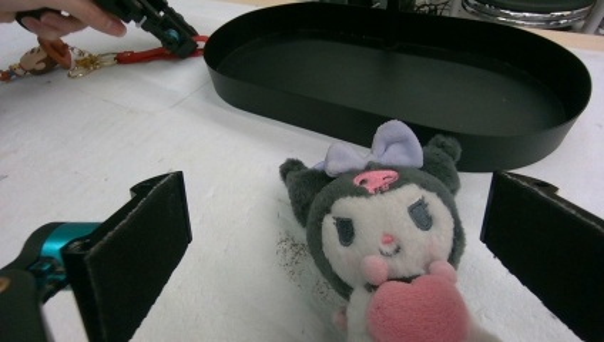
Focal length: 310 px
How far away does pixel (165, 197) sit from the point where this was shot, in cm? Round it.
Approximately 8 centimetres.
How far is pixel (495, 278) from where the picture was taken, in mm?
It's about 144 millimetres away.
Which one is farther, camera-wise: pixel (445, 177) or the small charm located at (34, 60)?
My answer is the small charm located at (34, 60).
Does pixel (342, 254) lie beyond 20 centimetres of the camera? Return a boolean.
False
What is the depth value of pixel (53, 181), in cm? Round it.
Roughly 22 centimetres from the viewpoint.
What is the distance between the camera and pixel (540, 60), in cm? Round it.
About 24 centimetres.
